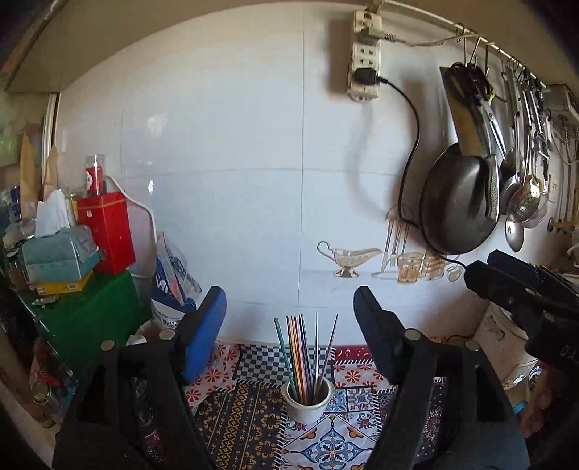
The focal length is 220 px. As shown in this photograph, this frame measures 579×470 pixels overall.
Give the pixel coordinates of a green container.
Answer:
(90,315)

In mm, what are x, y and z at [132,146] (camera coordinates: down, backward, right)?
(-205, -397, -367)

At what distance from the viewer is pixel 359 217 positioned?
411mm

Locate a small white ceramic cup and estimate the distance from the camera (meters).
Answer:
(308, 402), 0.353 meters

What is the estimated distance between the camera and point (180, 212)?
43.7 cm

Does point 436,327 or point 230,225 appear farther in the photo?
point 436,327

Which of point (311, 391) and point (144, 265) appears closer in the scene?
point (311, 391)

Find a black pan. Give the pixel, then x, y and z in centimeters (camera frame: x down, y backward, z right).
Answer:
(458, 202), at (-5.6, -30.8, 29.9)

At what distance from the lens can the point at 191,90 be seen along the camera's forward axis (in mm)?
352

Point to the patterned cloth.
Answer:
(250, 427)

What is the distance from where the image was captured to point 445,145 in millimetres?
343

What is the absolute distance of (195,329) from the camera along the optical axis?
82 mm

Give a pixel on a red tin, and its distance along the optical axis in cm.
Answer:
[107,231], 37.8 cm

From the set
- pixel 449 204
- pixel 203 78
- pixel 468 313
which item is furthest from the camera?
pixel 468 313

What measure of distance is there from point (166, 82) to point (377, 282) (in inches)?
25.31

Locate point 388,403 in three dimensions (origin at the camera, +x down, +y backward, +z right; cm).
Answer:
(38.6, -36.3, 22.5)

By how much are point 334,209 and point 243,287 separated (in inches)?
10.17

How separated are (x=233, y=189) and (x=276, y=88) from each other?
212 mm

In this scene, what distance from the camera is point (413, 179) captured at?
1.231 ft

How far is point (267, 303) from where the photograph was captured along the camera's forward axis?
489 mm

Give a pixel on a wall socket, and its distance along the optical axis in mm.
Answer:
(366,68), 279 mm

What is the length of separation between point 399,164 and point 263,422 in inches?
23.11

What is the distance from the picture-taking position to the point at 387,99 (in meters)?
0.332
